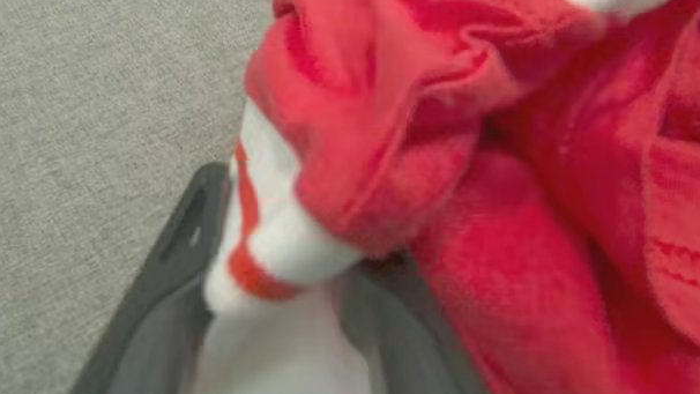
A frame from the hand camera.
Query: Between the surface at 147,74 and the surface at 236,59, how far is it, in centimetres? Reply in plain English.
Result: ~3.1 cm
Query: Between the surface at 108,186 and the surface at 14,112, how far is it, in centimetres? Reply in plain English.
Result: ~4.7 cm
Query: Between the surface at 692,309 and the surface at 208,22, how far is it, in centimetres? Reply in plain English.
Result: ~16.7 cm
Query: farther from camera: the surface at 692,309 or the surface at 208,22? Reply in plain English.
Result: That would be the surface at 208,22.
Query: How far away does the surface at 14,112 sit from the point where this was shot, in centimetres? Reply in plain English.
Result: The surface at 14,112 sits about 16.2 cm away.
